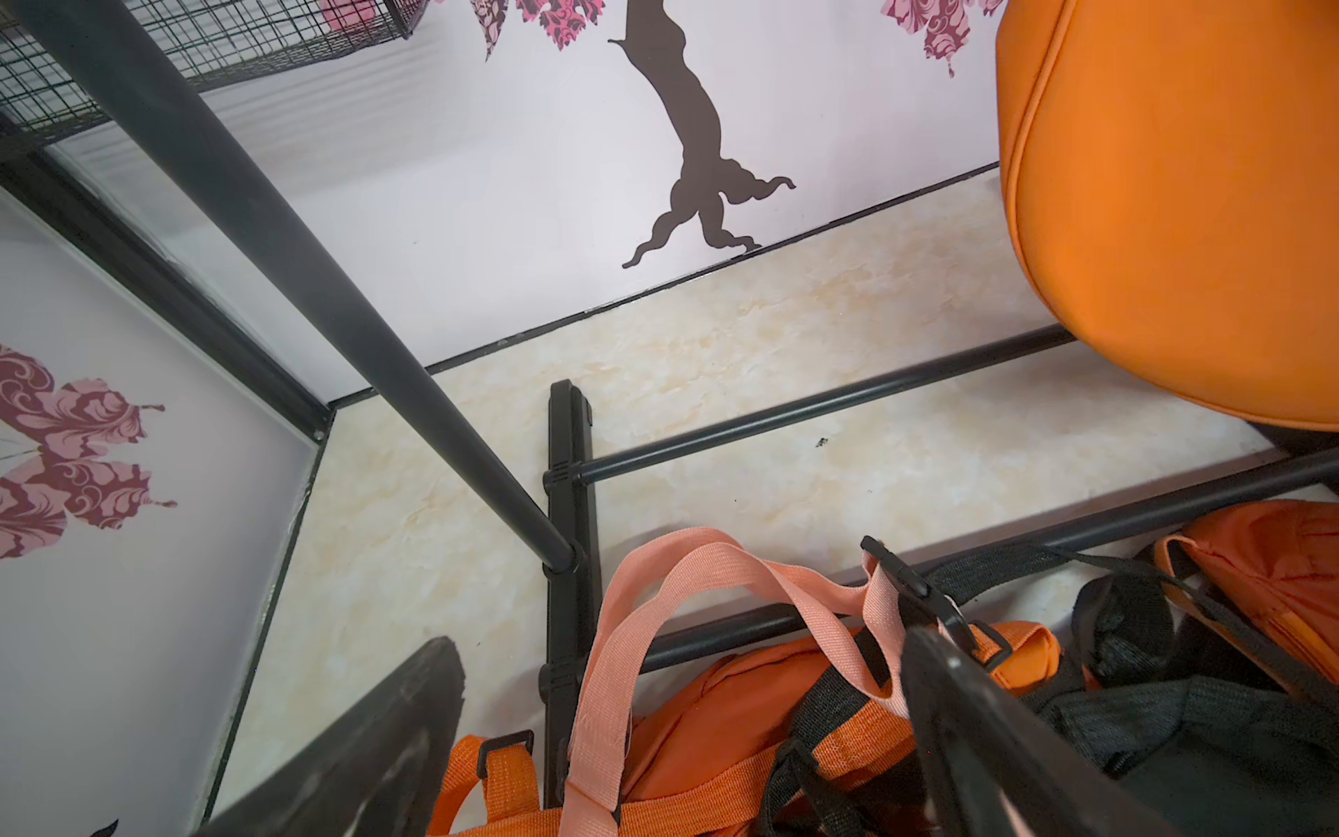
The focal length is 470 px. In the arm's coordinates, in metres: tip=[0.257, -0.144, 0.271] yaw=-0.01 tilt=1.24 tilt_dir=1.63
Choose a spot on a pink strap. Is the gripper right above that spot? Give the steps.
Pink strap: pixel (697, 571)
Spot straight below the gripper: (757, 796)
Error right in the picture ≈ -0.023 m
Error up in the picture ≈ 0.106 m
Picture right, in the arm's axes = (cos(yaw), sin(yaw)) = (cos(-0.01), sin(-0.01)) = (1.000, -0.010)
Picture up, in the arm's axes = (-sin(yaw), cos(yaw)) = (0.010, 1.000)
Move = error right × picture right + error up × picture up = -0.023 × (1.000, -0.010) + 0.106 × (0.010, 1.000) = (-0.022, 0.106) m
New position = tip + move = (0.257, -0.144) + (-0.022, 0.106) = (0.235, -0.038) m
Length of the move = √((-0.022)² + 0.106²) = 0.108 m
Lined up (within 0.02 m)? 0.108 ≥ 0.02, so no
